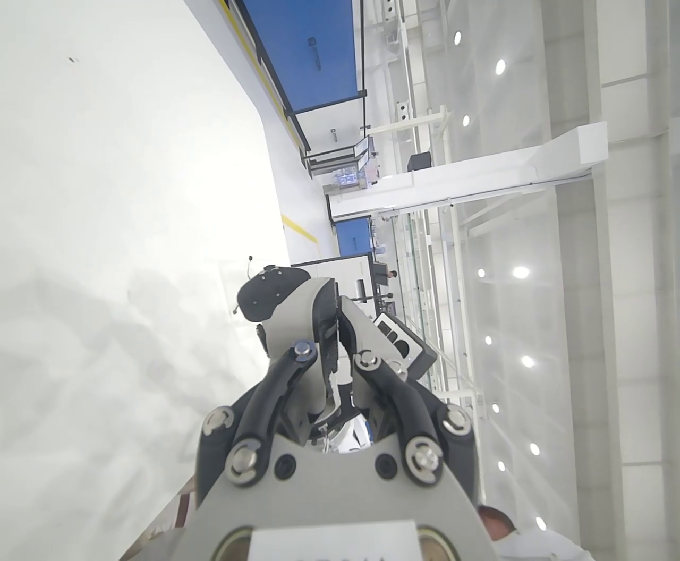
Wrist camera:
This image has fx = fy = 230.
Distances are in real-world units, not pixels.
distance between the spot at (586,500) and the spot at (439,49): 6.4m
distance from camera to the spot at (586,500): 2.7m
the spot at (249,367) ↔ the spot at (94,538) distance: 0.2m
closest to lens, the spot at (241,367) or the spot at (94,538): the spot at (94,538)
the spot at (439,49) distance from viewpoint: 3.7m
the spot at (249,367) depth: 0.4m
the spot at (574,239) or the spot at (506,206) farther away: the spot at (506,206)
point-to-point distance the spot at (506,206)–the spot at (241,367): 4.1m
